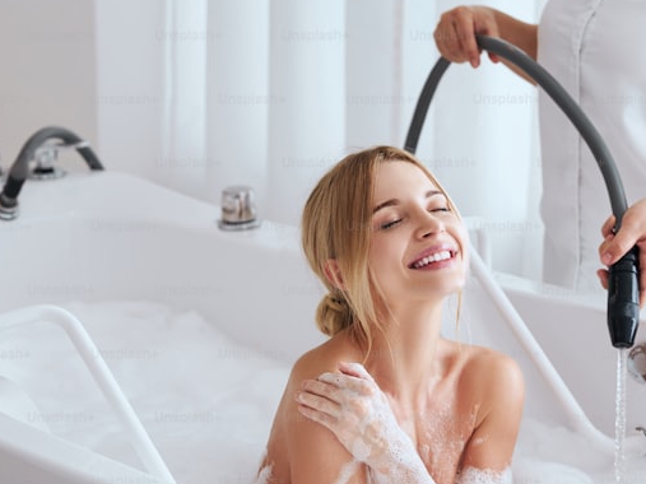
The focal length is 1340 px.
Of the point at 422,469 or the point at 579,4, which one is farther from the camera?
the point at 579,4

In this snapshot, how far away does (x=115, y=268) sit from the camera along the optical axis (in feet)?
7.21

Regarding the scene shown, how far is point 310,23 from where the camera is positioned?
7.83 ft

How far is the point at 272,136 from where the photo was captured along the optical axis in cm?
247

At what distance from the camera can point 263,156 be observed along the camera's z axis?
259 cm

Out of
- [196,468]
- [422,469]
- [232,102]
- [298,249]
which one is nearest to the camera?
[422,469]

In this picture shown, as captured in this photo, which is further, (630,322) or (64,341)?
(64,341)

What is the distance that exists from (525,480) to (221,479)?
13.9 inches

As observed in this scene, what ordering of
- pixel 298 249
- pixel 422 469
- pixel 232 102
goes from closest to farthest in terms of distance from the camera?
pixel 422 469 → pixel 298 249 → pixel 232 102

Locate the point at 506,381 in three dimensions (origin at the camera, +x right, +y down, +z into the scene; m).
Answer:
(0.20, 0.15, 1.48)

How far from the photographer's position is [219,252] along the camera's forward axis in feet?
6.76

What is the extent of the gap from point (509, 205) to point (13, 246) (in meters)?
0.79

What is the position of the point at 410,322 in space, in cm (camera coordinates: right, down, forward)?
(9, 9, 143)

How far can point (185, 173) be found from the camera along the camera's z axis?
272cm

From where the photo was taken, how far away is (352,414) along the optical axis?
1318 mm

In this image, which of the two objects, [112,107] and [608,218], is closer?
[608,218]

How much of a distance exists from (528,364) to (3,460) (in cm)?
72

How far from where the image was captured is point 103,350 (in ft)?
6.59

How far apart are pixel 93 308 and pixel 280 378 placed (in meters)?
0.41

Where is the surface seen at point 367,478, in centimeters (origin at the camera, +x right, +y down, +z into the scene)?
(4, 24, 137)

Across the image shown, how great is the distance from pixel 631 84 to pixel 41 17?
1.56 meters

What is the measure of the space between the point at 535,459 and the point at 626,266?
30 cm

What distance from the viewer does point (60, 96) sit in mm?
2815
